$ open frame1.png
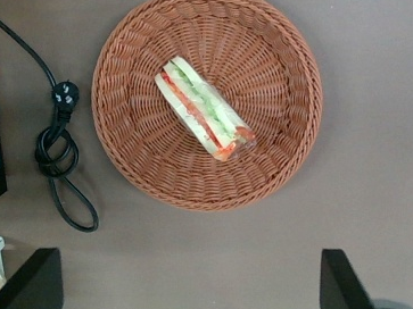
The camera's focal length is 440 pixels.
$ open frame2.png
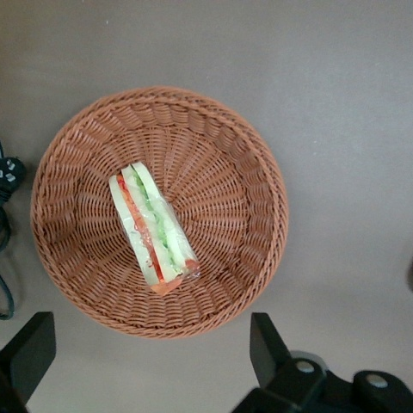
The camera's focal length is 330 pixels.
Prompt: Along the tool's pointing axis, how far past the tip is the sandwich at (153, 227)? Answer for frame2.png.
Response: 17.6 centimetres from the fingertips.

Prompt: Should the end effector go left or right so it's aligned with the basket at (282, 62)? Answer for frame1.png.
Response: Right, I think.

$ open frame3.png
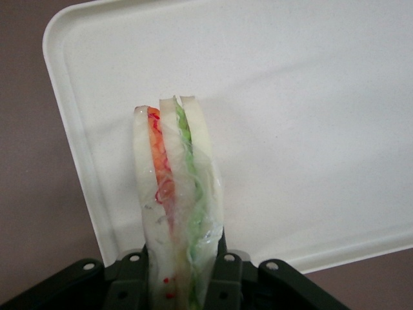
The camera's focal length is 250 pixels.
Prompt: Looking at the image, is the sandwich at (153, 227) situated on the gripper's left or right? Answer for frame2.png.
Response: It's left for the sandwich at (153, 227).

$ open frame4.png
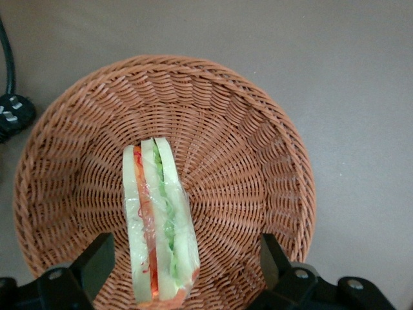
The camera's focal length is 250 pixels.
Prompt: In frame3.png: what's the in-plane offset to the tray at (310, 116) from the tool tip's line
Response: Slide 10.5 centimetres to the right and 7.9 centimetres up.

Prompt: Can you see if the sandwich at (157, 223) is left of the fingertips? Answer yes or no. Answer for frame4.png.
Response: Yes

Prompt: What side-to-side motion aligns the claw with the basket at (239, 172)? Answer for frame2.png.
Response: Roughly 8.4 centimetres to the right for the basket at (239, 172).

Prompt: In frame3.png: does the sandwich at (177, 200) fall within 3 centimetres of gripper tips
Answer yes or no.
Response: No

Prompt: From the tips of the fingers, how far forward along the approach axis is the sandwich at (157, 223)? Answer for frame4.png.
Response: Looks like 3.3 centimetres.

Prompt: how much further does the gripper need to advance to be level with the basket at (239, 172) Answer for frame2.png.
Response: 25.3 centimetres along the approach axis.

